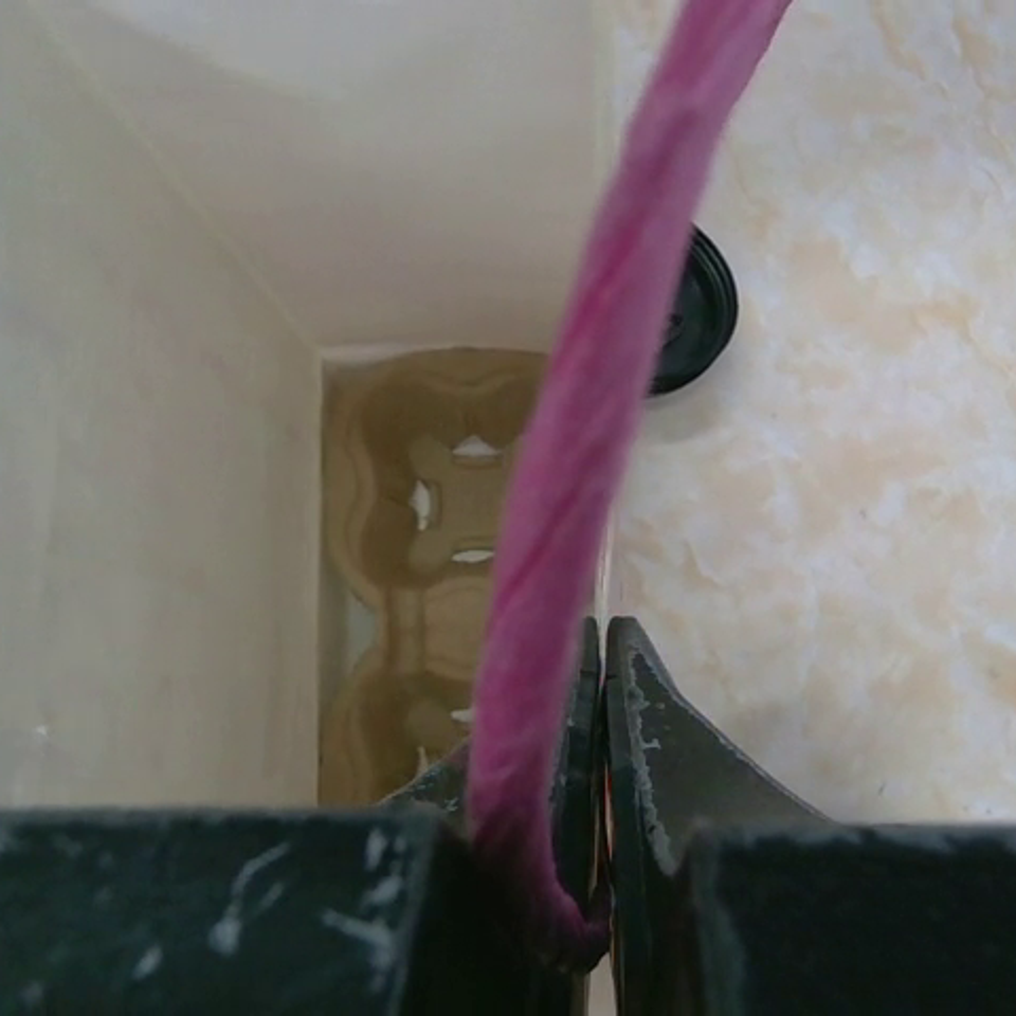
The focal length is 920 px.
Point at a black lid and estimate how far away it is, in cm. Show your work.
Position in the image: (705, 305)
Edges: (684, 385), (721, 253)
Apparent size = sqrt((721 - 684)**2 + (385 - 253)**2) = 137 px
Real size ~ 6.5 cm
Distance from the camera = focal length * real size / apparent size = 920 * 6.5 / 137 = 43.6 cm
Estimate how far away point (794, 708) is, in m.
0.418
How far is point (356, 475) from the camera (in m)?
0.339
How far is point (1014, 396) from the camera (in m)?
0.488
